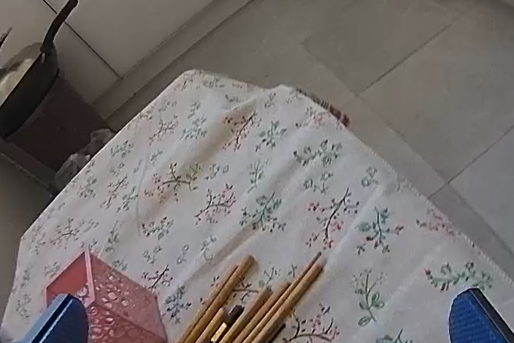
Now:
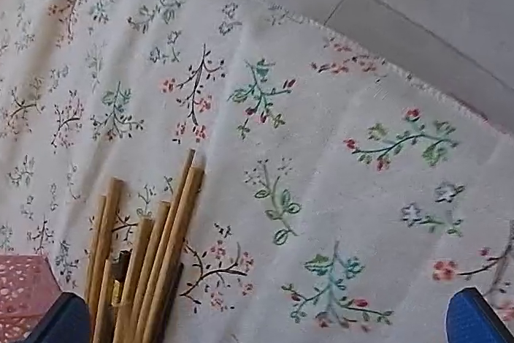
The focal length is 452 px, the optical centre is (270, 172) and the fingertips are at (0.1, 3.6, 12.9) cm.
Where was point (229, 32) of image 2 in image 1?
[368, 186]
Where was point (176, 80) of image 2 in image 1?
[320, 205]
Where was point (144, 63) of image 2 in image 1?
[298, 187]
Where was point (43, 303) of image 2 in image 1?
[148, 323]
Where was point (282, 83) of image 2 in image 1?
[395, 226]
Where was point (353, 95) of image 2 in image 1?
[437, 245]
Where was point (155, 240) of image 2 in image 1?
[269, 305]
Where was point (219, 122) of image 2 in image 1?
[344, 240]
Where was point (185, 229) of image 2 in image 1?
[295, 303]
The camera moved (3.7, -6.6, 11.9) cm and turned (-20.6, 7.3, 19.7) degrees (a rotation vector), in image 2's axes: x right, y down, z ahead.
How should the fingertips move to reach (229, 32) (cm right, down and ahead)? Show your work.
Same point in image 1: (368, 186)
Lens distortion: small
Corrected for the turn = (368, 186) rotated by (20.6, -7.3, -19.7) degrees = (284, -4)
Shift in x = 284 - 229 = 55 px
Pixels from centre = 284 - 270 = 14 px
Depth = (focal length * move right - pixels from centre * move ahead) / shift = (452 * 3.7 - 14 * 11.9) / 55 = (1672.4 - 166.6) / 55 = 1505.8 / 55 = 27.4 cm
Right of the camera ≈ -2.5 cm
Down from the camera ≈ -8.8 cm
Offset = (right, down, depth) - fingertips = (-2.5, -8.8, 27.4) - (0.1, 3.6, 12.9) = (-2.6, -12.4, 14.5) cm
Between the fingers? no
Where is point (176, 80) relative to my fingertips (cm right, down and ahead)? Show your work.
Same point in image 1: (320, 205)
Lens distortion: small
Corrected for the turn = (320, 205) rotated by (20.6, -7.3, -19.7) degrees = (243, 32)
Shift in x = 243 - 176 = 67 px
Pixels from centre = 243 - 270 = -27 px
Depth = (focal length * move right - pixels from centre * move ahead) / shift = (452 * 3.7 - (-27) * 11.9) / 67 = (1672.4 - (-321.3)) / 67 = 1993.7 / 67 = 29.8 cm
Right of the camera ≈ -6.4 cm
Down from the camera ≈ -6.2 cm
Offset = (right, down, depth) - fingertips = (-6.4, -6.2, 29.8) - (0.1, 3.6, 12.9) = (-6.5, -9.8, 16.9) cm
Between the fingers? no
